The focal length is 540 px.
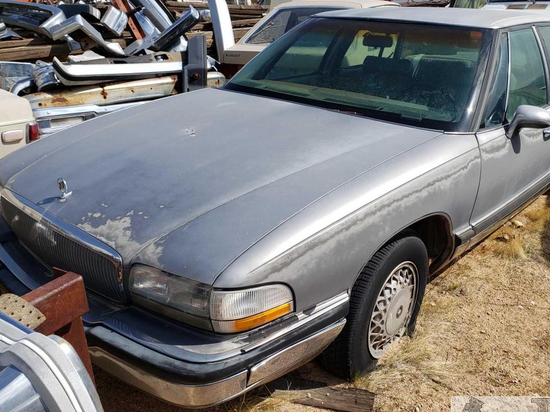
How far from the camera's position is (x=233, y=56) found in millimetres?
5897

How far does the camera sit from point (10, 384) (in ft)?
3.84

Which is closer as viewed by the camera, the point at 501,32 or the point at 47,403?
the point at 47,403

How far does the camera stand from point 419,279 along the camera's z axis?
106 inches

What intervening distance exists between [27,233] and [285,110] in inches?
56.8

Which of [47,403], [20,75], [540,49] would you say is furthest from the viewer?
[20,75]

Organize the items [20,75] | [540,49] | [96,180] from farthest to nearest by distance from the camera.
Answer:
[20,75] → [540,49] → [96,180]

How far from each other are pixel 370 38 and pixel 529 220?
219 centimetres

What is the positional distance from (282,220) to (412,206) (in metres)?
0.68

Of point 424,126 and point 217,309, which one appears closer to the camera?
point 217,309

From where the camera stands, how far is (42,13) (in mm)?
6294

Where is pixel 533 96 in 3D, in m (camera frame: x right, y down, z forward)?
(1.58, -0.67, 3.24)

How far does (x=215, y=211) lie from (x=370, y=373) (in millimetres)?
1161

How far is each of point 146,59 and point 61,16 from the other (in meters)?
1.31

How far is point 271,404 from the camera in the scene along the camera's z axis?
243 cm

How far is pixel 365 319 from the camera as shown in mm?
2329

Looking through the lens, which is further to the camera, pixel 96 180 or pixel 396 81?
pixel 396 81

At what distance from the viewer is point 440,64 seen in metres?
2.93

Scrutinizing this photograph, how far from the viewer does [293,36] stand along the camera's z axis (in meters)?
3.58

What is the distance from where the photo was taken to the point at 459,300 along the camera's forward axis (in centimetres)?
330

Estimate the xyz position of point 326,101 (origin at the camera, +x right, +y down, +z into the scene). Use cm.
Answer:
(29, -59, 306)

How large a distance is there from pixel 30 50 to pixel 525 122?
5439mm

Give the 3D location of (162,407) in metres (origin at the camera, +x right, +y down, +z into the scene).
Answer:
(-0.51, 0.92, 2.48)
